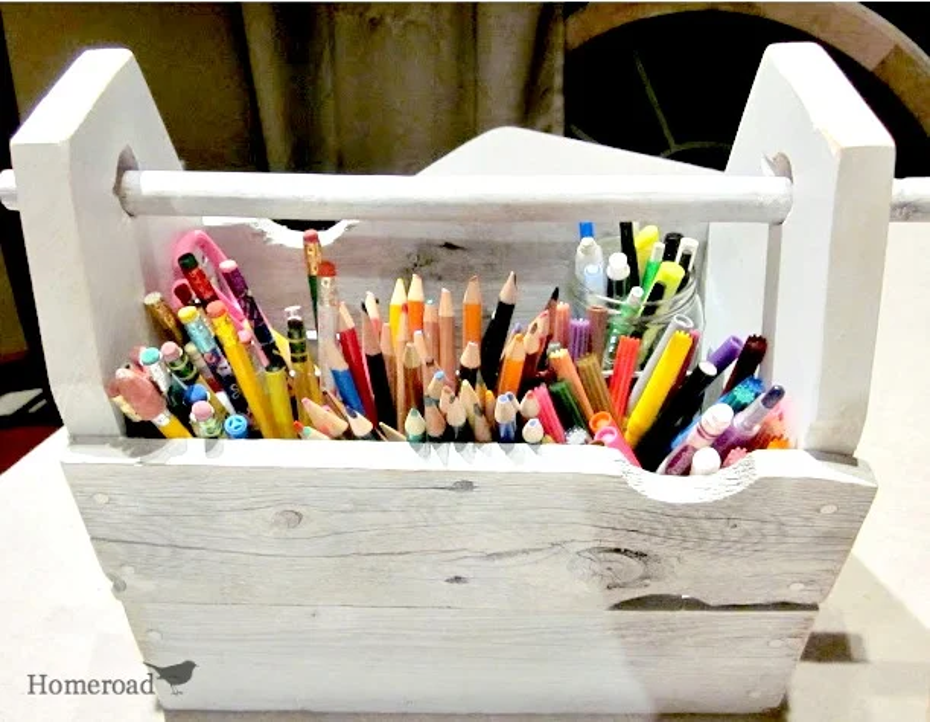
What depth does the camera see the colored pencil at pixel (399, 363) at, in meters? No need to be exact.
0.77 m

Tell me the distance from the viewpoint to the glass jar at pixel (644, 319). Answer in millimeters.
864 mm

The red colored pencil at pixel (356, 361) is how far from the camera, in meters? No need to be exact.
0.79 m

